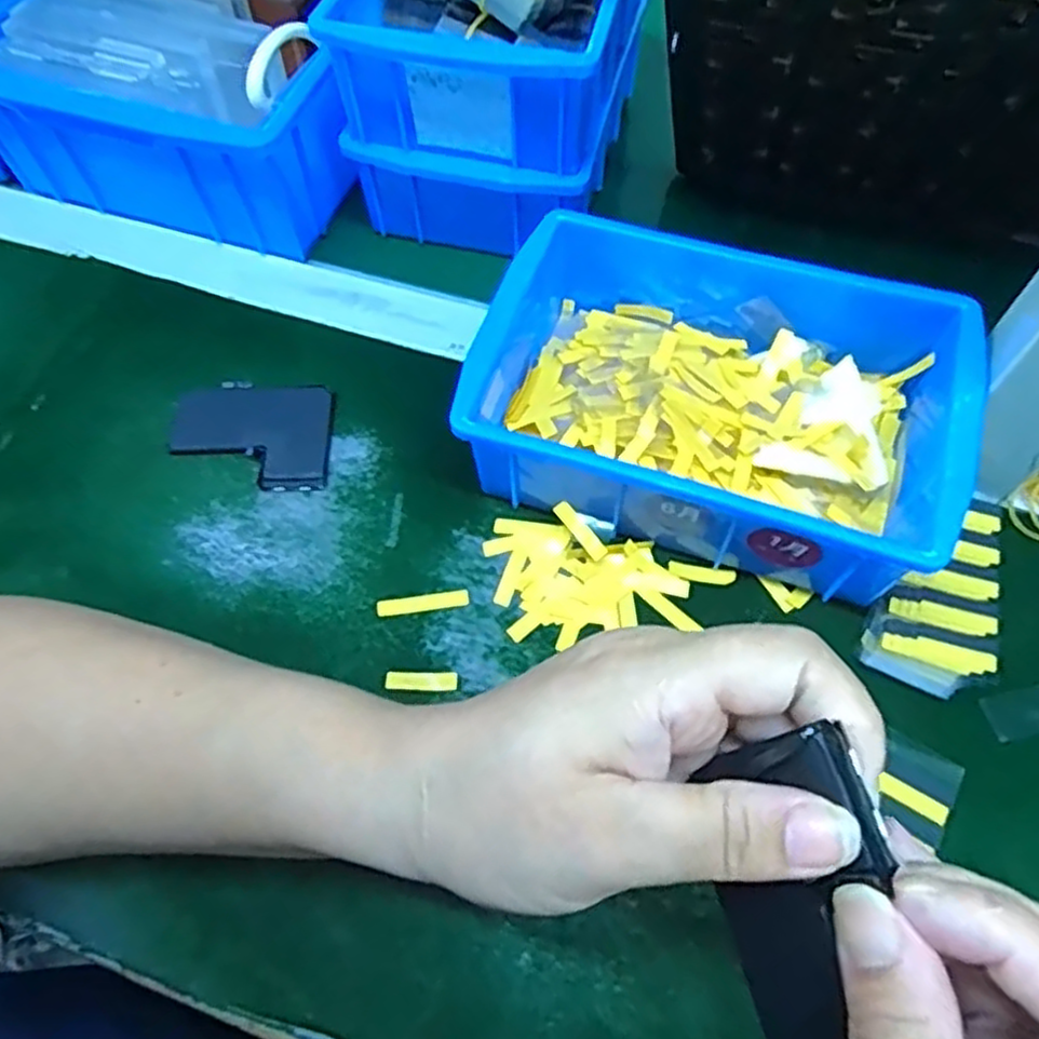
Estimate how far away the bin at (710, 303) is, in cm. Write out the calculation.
Edge pixels: (465, 357), (979, 466)
True span ≈ 23.7 cm
Apparent span = sqrt((979 - 465)^2 + (466 - 357)^2) = 525 px
Focal length ≈ 770 px
Depth = focal length * true span / apparent span = 770 * 23.7 / 525 = 34.8 cm
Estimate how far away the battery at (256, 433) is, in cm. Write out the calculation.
Edge pixels: (168, 437), (331, 438)
True span ≈ 8.0 cm
Apparent span = sqrt((331 - 168)^2 + (438 - 437)^2) = 163 px
Depth = focal length * true span / apparent span = 770 * 8.0 / 163 = 37.8 cm
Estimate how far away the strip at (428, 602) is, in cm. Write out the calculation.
Edge pixels: (375, 610), (469, 597)
True span ≈ 4.2 cm
Apparent span = sqrt((469 - 375)^2 + (610 - 597)^2) = 95 px
Depth = focal length * true span / apparent span = 770 * 4.2 / 95 = 34.0 cm
